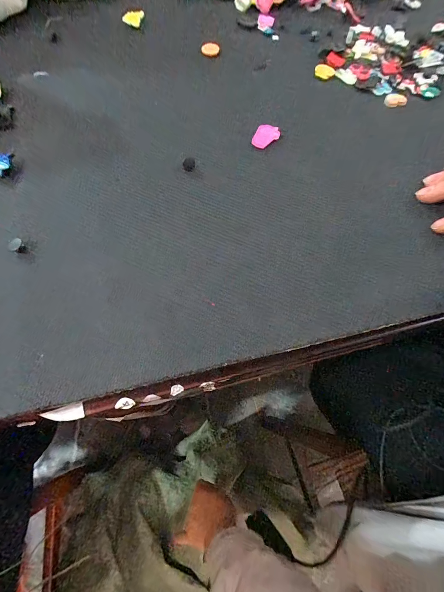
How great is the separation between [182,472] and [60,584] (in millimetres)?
255

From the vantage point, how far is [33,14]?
0.37 meters

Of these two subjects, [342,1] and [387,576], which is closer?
[387,576]

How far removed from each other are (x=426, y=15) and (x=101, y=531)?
3.322 feet

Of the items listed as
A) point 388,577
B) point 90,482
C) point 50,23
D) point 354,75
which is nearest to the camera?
point 388,577

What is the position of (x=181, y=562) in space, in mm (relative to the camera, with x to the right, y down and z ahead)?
(-75, 492, 510)

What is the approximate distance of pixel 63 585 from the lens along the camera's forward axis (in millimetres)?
478

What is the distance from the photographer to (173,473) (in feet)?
1.96

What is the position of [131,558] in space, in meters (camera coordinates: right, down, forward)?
(-0.166, 0.484, 0.510)

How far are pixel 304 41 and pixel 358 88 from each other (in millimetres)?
109

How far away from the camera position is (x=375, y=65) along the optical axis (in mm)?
339

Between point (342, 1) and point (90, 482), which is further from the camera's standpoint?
point (90, 482)

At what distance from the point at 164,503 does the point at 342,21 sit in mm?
862

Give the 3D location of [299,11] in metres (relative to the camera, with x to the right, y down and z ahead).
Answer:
(0.114, -0.420, 0.407)

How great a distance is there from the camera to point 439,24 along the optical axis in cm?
38.7

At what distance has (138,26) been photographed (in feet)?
1.21

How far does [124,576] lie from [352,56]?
0.89m

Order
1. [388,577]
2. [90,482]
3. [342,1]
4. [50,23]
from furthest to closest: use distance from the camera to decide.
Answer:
[90,482] > [342,1] > [50,23] > [388,577]

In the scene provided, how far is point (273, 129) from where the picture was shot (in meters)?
0.28

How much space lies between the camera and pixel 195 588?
0.49 metres

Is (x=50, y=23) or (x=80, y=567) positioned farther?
(x=80, y=567)

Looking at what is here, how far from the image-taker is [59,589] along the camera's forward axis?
0.47m

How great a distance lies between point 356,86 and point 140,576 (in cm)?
82.6
